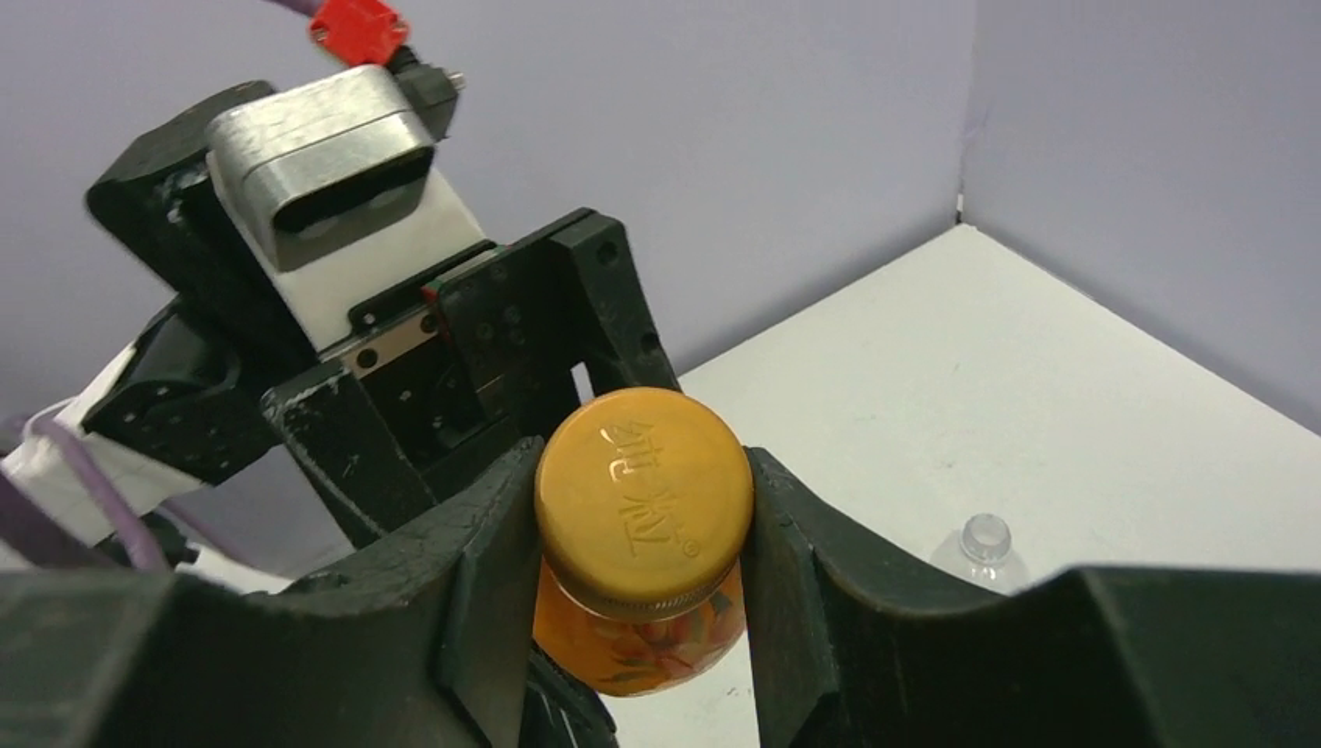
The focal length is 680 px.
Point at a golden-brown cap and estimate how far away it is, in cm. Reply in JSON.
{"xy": [644, 474], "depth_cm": 12.0}
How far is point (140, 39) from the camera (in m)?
0.448
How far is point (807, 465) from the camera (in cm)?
73.2
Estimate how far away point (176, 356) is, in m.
0.258
